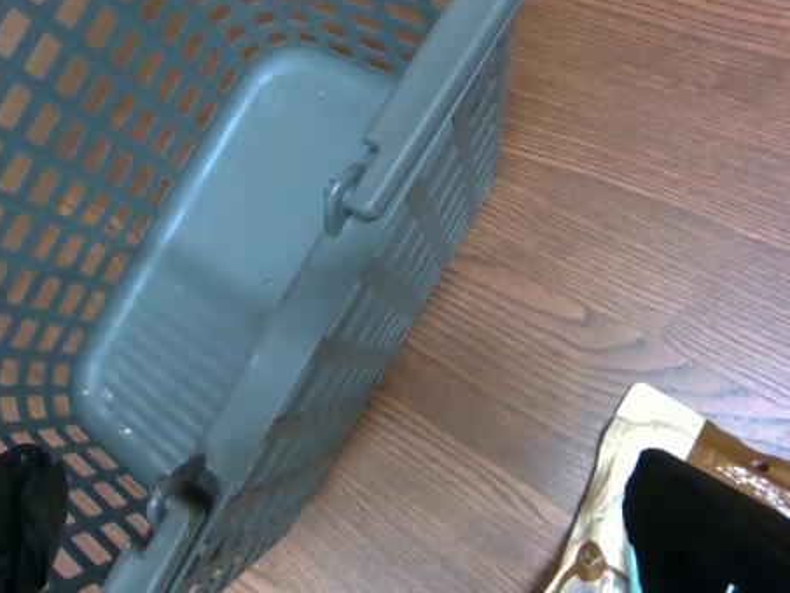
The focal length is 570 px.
How far should the end effector advance along its axis to be level with the grey plastic basket at pixel (81,277)? Use a full sentence.
Along where the gripper points, the separation between its tips and the grey plastic basket at pixel (81,277) is 32.7 centimeters.
On which side, left or right, of the fingers is the grey plastic basket at pixel (81,277)? Use a full sentence.
In this image, the grey plastic basket at pixel (81,277) sits on the gripper's left.
